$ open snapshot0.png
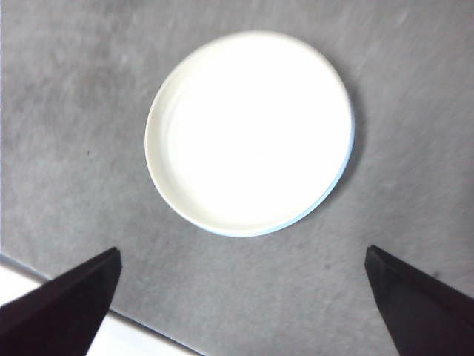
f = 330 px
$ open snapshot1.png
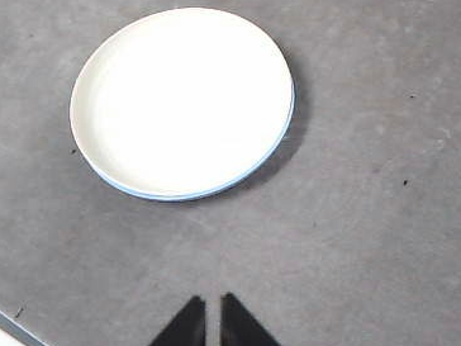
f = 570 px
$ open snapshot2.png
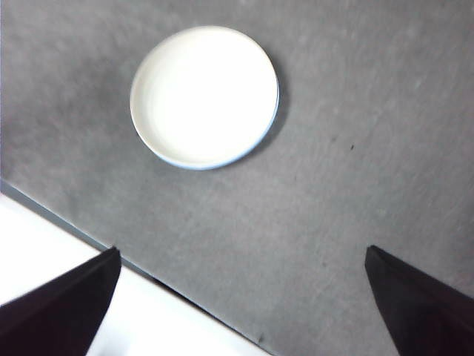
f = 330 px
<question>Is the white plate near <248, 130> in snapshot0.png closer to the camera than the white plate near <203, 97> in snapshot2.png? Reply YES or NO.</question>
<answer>YES</answer>
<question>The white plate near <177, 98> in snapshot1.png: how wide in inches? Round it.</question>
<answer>~8 inches</answer>
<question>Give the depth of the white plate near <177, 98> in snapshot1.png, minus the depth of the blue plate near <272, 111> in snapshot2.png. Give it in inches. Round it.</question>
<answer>4 inches</answer>
